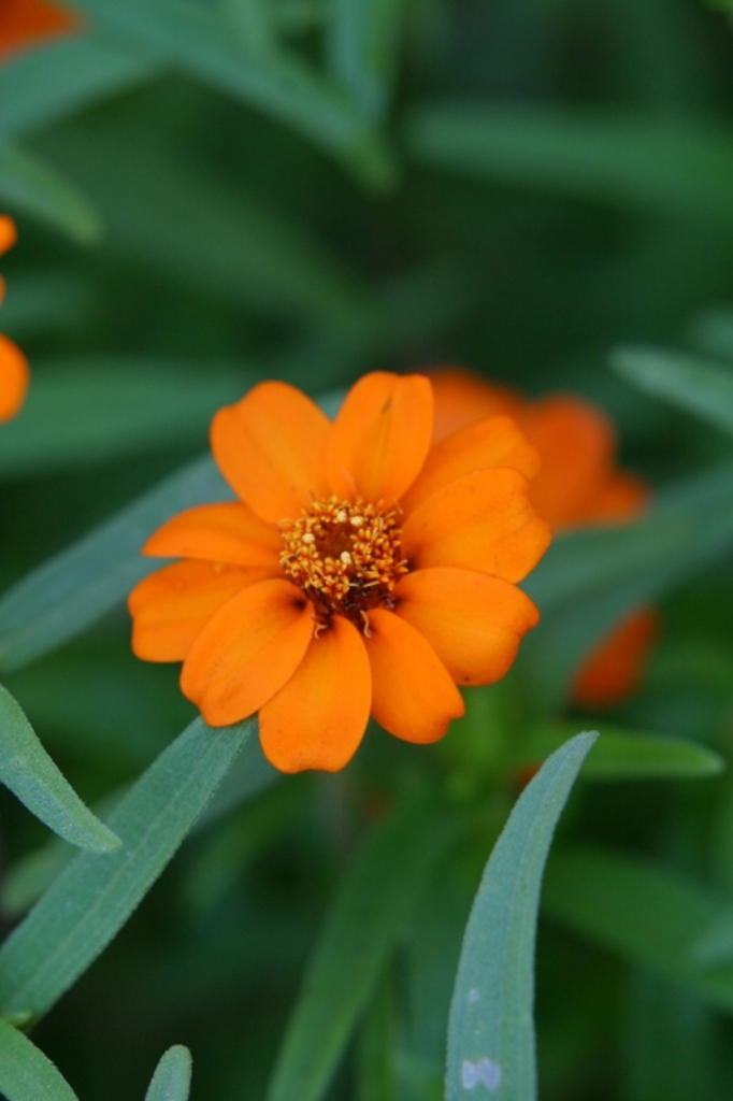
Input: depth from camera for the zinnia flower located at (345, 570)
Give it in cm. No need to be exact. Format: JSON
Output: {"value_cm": 19}
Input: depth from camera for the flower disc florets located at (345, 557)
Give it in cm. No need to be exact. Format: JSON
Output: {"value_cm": 19}
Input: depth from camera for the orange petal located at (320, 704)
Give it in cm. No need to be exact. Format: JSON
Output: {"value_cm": 18}
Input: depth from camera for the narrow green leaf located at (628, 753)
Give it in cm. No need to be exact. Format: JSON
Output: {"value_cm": 21}
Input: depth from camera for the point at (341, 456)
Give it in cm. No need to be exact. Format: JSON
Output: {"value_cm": 20}
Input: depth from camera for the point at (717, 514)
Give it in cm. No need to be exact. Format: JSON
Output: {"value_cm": 26}
